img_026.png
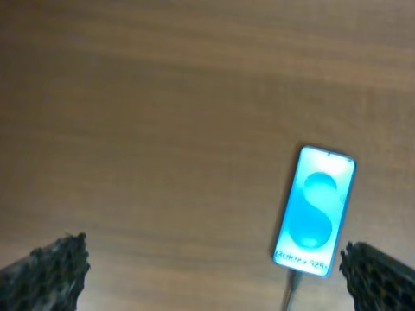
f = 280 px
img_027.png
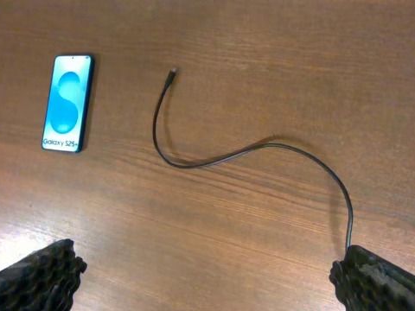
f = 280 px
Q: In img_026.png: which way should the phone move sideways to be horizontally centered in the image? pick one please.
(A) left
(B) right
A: A
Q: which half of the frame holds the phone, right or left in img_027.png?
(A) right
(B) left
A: B
